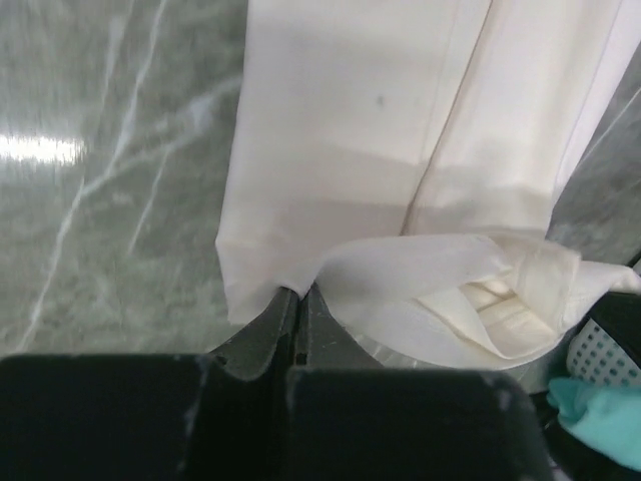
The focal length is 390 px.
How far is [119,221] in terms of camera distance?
0.627 feet

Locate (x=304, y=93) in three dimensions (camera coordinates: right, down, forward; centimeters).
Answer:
(-0.7, -7.4, 19.3)

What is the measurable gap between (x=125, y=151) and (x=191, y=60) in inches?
1.99

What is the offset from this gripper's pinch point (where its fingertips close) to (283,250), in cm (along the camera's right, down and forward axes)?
(-1.4, -1.4, 7.8)

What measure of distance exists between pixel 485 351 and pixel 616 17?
21.7 centimetres

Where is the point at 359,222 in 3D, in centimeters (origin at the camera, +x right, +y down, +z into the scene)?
(2.4, -1.2, 23.8)

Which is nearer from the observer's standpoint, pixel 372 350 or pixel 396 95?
pixel 396 95

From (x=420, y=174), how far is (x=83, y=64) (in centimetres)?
18.1

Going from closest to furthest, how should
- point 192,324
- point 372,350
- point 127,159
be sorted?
point 127,159, point 192,324, point 372,350

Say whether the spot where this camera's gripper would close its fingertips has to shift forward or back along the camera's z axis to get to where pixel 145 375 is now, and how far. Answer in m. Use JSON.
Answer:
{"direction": "back", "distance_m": 0.116}

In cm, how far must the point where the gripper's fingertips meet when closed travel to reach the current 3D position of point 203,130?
9.3

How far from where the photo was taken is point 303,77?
0.621 ft

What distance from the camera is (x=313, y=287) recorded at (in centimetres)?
13.7

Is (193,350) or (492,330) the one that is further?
(193,350)

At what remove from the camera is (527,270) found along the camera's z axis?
8.99 inches

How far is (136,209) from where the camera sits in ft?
0.629

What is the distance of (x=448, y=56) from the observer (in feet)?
0.693

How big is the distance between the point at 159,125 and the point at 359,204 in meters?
0.115

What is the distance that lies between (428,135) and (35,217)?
8.16 inches

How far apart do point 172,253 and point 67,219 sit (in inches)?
2.00

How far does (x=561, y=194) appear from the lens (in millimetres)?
305

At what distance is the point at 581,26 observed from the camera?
0.231 m

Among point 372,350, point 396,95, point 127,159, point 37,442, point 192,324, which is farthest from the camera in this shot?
point 372,350

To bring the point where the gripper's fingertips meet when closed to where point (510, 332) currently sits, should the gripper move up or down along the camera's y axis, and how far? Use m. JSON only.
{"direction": "down", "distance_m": 0.033}

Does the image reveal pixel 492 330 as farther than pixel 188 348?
No

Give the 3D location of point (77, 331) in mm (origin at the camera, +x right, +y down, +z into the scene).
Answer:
(-131, 48, 211)

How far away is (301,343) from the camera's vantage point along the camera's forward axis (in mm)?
90
